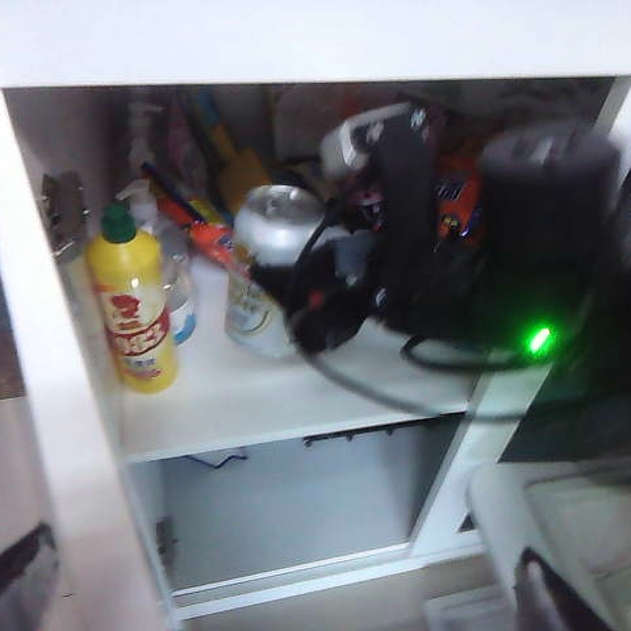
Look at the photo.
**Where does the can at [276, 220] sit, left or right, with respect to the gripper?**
left

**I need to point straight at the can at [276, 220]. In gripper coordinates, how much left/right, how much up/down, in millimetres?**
left 35; down 62

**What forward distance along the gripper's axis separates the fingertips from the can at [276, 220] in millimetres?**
330

